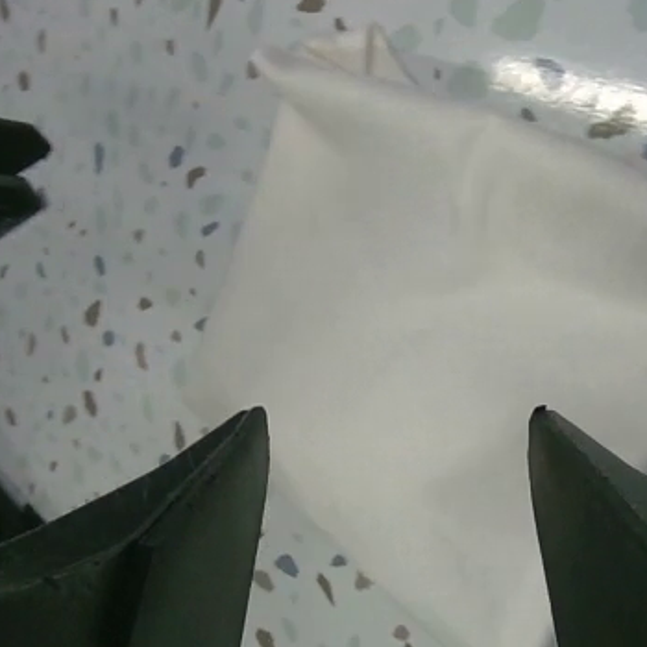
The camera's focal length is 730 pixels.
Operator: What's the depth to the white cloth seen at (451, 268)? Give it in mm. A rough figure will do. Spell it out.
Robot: three hundred three millimetres
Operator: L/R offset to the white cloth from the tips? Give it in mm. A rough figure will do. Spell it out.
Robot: right by twenty-two millimetres
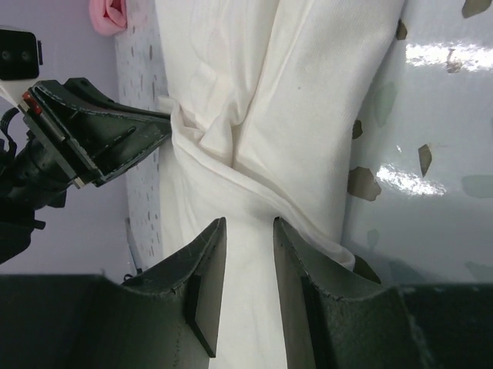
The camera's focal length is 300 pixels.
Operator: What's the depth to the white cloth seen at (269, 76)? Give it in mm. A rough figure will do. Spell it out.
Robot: one hundred thirty-six millimetres
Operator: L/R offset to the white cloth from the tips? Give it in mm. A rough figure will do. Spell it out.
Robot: right by nine millimetres
